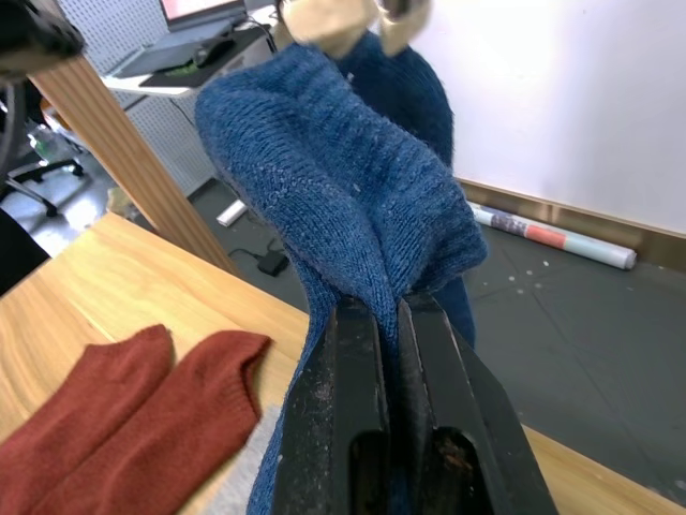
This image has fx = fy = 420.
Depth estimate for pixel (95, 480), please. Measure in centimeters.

24.7 cm

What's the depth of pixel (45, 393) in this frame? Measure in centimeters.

33.0 cm

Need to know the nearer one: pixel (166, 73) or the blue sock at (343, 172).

The blue sock at (343, 172)

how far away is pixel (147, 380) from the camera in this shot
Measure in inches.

11.5 in

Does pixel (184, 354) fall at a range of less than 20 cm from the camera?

No

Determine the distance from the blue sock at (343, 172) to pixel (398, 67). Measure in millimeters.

52 mm

